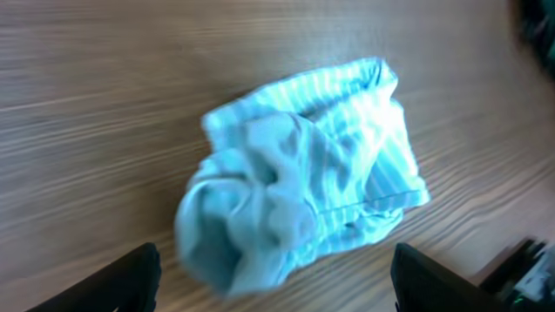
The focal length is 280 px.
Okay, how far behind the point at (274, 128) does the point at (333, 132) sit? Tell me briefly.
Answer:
About 23 mm.
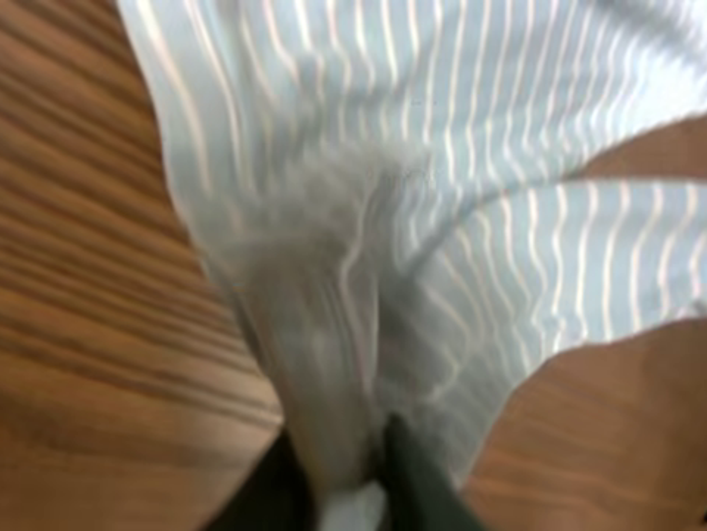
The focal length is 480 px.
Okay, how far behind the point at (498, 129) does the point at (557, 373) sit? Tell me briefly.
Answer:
About 111 mm.
